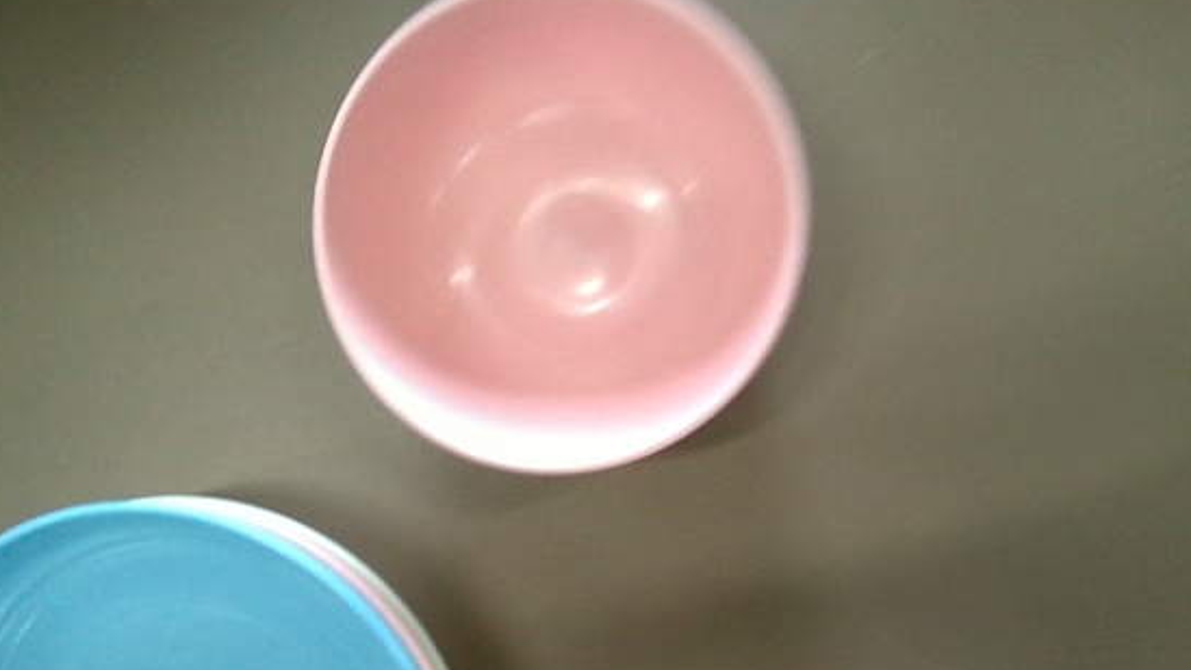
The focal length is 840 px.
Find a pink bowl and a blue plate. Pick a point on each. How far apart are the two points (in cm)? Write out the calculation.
Pink bowl: pixel (562, 183), depth ~ 27.2 cm
Blue plate: pixel (116, 649), depth ~ 29.4 cm
Gap in the image plane ~ 22.4 cm
Depth gap = 29.4 - 27.2 = 2.2 cm
Straight-line distance = sqrt(gap in the image plane**2 + depth gap**2) = sqrt(22.4**2 + 2.2**2) = 22.5 cm
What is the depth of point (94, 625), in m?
0.29
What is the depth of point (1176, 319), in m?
0.27
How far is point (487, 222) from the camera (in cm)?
27.3
